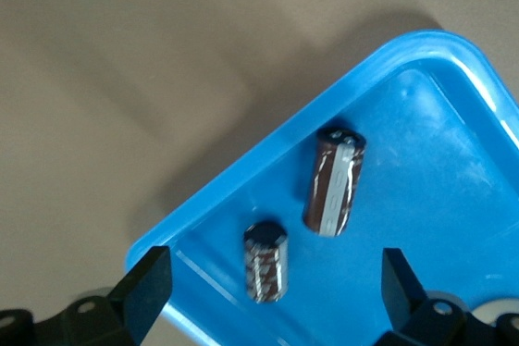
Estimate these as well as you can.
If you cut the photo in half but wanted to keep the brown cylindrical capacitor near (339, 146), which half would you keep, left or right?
right

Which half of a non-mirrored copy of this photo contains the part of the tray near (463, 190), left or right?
right

